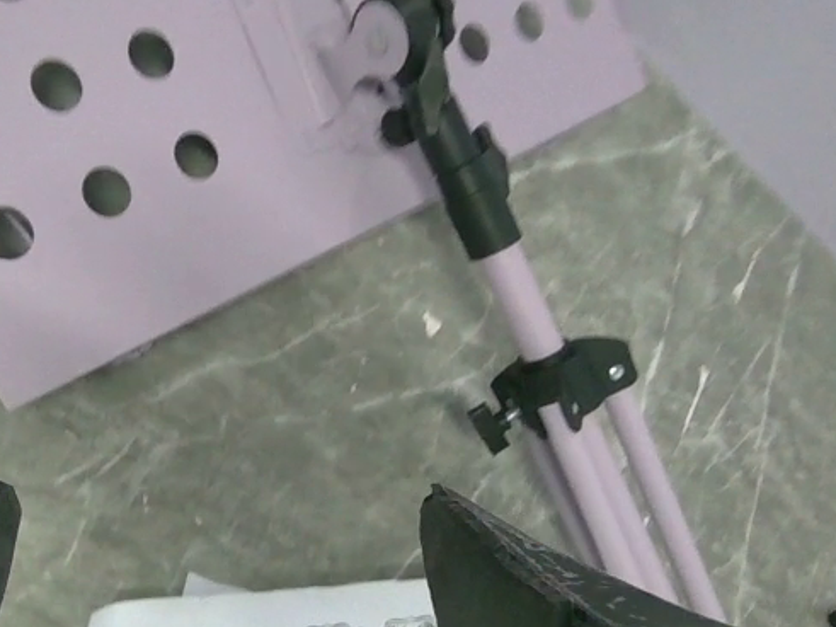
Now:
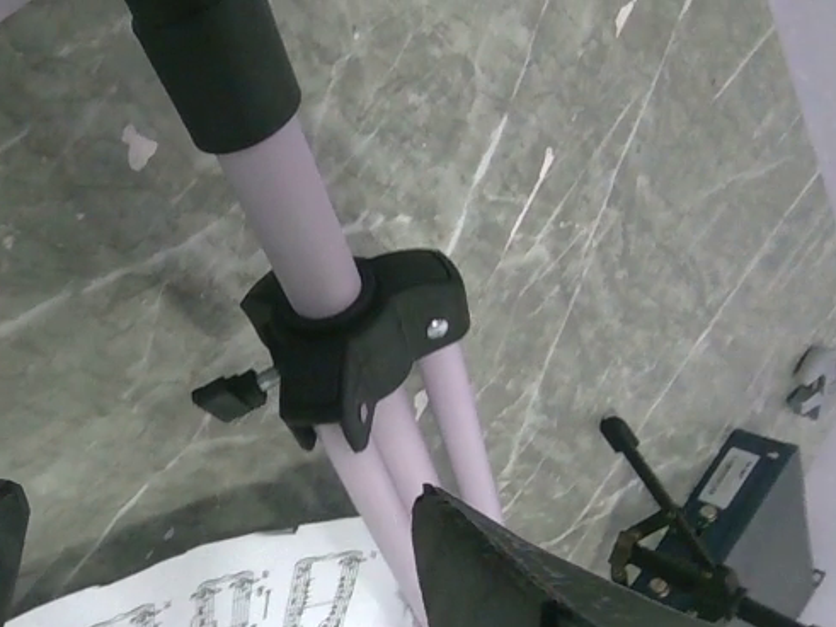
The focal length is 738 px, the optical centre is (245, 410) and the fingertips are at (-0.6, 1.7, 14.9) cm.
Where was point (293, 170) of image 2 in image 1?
[516, 272]
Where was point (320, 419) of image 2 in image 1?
[542, 404]
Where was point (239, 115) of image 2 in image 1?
[481, 235]
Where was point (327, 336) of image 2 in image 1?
[547, 370]
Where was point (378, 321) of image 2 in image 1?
[575, 358]
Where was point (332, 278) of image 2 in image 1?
[543, 334]
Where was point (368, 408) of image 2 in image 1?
[577, 410]
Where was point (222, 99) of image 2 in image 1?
[471, 227]
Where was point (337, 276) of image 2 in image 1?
[547, 333]
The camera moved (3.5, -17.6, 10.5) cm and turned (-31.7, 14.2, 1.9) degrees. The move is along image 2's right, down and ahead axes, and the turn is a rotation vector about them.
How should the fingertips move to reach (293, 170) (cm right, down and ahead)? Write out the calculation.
Same point in image 1: (516, 272)
Lens distortion: small
Without the rotation = (516, 272) rotated by (31.7, -14.2, -1.9) degrees = (356, -241)
Disparity in y = -241 - 170 = -411 px
Pixels from centre = -241 - 410 = -651 px
Depth = (focal length * move down - pixels from centre * move ahead) / disparity = (738 * (-17.6) - (-651) * 10.5) / (-411) = (-12988.8 - (-6835.5)) / (-411) = -6153.3 / (-411) = 15.0 cm
Right of the camera = (x - centre x) * depth / focal length = (293 - 245) * 15.0 / 738 = 1.0 cm
Down from the camera = (y - centre y) * depth / focal length = (170 - 410) * 15.0 / 738 = -4.9 cm
From the fingertips = (right, down, depth) - fingertips = (1.0, -4.9, 15.0) - (-0.6, 1.7, 14.9) = (1.6, -6.6, 0.1) cm
Between the fingers? no
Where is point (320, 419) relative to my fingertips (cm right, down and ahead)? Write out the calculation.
Same point in image 1: (542, 404)
Lens distortion: small
Without the rotation = (542, 404) rotated by (31.7, -14.2, -1.9) degrees = (366, -47)
Disparity in y = -47 - 419 = -466 px
Pixels from centre = -47 - 410 = -457 px
Depth = (focal length * move down - pixels from centre * move ahead) / disparity = (738 * (-17.6) - (-457) * 10.5) / (-466) = (-12988.8 - (-4798.5)) / (-466) = -8190.3 / (-466) = 17.6 cm
Right of the camera = (x - centre x) * depth / focal length = (320 - 245) * 17.6 / 738 = 1.8 cm
Down from the camera = (y - centre y) * depth / focal length = (419 - 410) * 17.6 / 738 = 0.2 cm
From the fingertips = (right, down, depth) - fingertips = (1.8, 0.2, 17.6) - (-0.6, 1.7, 14.9) = (2.4, -1.5, 2.7) cm
Between the fingers? no
